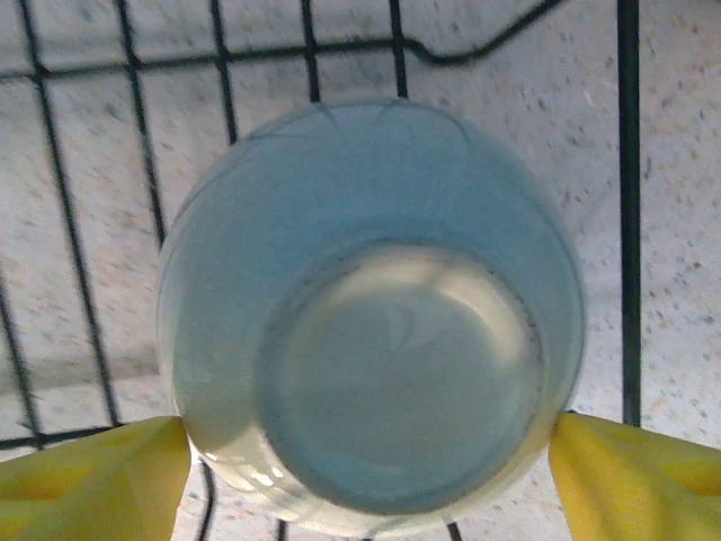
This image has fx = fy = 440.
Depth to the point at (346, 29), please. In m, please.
It's 0.148 meters away.
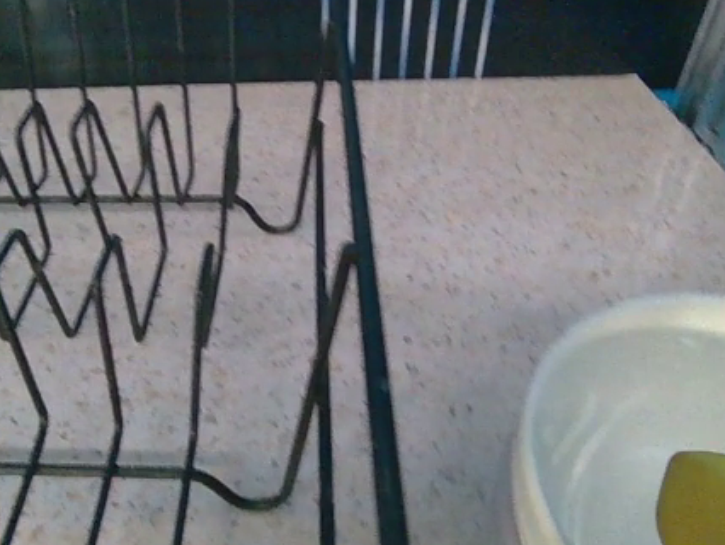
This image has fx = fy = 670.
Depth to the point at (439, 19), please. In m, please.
It's 0.450 meters away.
